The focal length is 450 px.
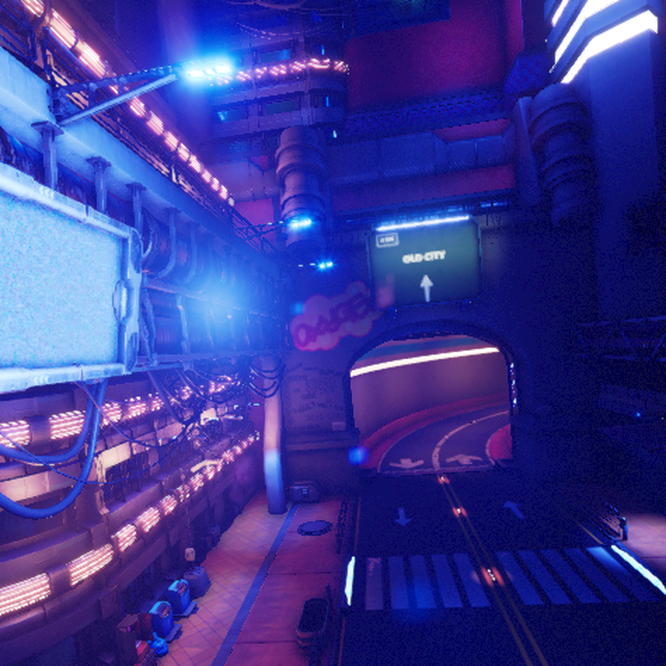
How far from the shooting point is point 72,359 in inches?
312

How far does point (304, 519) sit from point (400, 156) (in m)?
26.3

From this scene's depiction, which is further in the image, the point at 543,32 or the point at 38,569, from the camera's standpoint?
the point at 543,32

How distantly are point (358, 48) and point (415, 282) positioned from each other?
25.9 m

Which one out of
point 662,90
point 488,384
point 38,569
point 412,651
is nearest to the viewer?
point 38,569

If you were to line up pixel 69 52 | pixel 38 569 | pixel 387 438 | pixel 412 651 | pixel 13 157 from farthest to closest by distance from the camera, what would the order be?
1. pixel 387 438
2. pixel 412 651
3. pixel 38 569
4. pixel 69 52
5. pixel 13 157

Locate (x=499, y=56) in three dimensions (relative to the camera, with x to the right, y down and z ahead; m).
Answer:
(14.79, -24.33, 42.65)

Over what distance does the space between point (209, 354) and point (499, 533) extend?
18.3 metres

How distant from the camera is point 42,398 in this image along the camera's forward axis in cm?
1371

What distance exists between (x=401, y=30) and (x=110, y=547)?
47135 millimetres

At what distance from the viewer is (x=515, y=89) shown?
38240mm

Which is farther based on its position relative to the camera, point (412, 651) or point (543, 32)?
point (543, 32)

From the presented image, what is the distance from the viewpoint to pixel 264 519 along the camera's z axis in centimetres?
2815

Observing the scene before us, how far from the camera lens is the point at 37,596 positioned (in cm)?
1244

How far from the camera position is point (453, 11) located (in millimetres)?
43118

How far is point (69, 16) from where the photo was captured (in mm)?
20465

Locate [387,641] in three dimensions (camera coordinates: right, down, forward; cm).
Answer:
(199, 1129, 1549)

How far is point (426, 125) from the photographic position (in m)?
34.5

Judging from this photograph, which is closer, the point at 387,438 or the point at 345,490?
the point at 345,490

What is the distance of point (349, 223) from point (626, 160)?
59.5 feet

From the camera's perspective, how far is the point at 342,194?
34994 mm

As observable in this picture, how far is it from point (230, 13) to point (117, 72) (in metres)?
25.6

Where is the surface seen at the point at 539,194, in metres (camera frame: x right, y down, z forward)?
(13.12, -8.70, 29.84)
